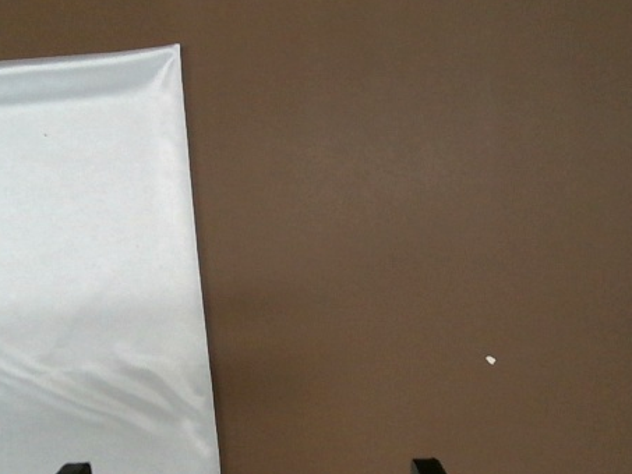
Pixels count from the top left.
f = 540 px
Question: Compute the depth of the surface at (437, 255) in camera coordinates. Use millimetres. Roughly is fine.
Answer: 578

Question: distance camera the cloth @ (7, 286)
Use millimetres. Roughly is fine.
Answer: 557

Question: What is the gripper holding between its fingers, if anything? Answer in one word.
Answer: Nothing

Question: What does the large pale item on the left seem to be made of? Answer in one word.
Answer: Fabric

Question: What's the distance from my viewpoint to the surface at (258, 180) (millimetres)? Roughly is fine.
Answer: 570

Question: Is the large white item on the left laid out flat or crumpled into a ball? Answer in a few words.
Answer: Laid out flat, slightly wrinkled

